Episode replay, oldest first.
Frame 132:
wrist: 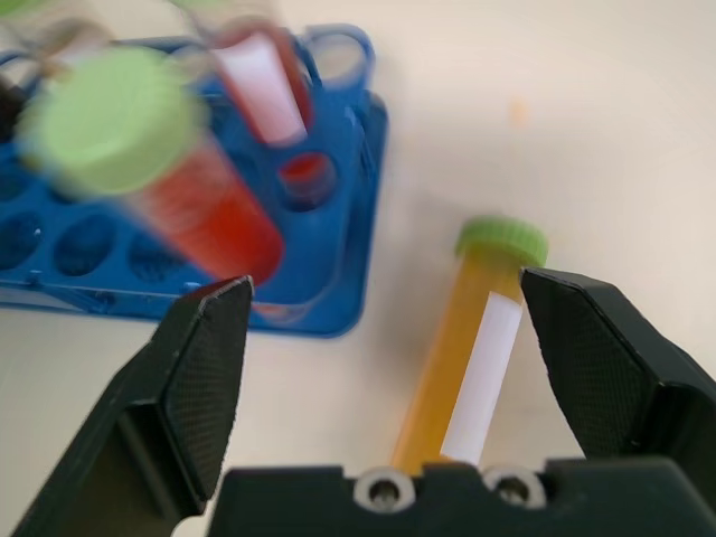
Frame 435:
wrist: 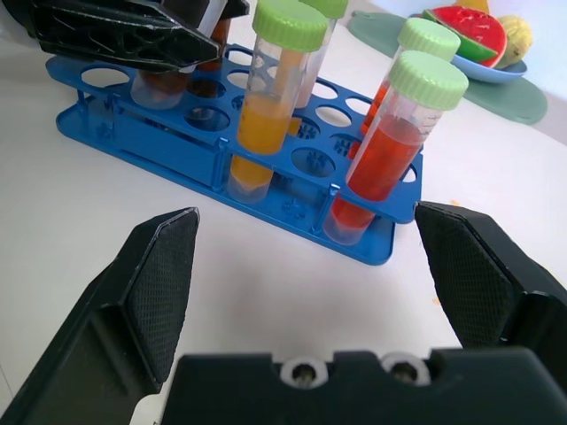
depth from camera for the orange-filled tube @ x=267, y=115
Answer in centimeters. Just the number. 18.5
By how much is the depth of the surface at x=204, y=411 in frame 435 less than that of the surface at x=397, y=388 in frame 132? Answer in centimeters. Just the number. 13.3
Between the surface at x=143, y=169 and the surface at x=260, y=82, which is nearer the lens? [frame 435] surface at x=260, y=82
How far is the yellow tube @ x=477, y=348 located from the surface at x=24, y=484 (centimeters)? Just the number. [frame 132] 19.9
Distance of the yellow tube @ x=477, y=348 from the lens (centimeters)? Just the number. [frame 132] 15.5
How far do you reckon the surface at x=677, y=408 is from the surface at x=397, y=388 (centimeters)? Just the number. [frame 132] 12.3
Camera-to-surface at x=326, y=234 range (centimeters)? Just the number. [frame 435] 22.6
